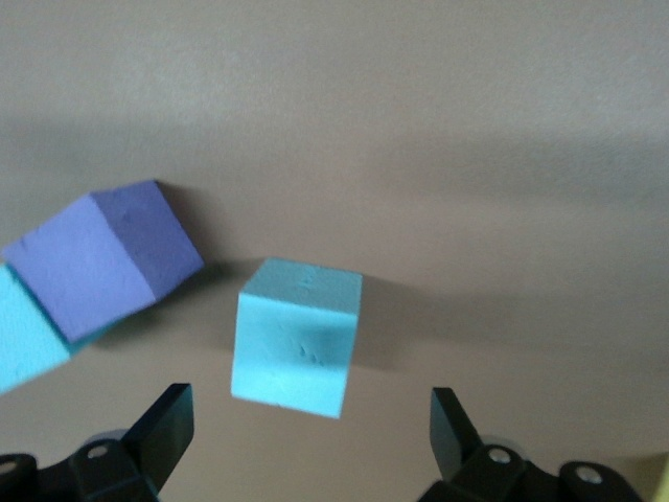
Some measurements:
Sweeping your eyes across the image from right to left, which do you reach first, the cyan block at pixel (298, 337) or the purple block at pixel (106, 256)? The cyan block.
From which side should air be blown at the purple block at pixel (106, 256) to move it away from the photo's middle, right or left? Right.
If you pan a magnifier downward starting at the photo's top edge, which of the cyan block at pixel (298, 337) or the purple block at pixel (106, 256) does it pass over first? The purple block.
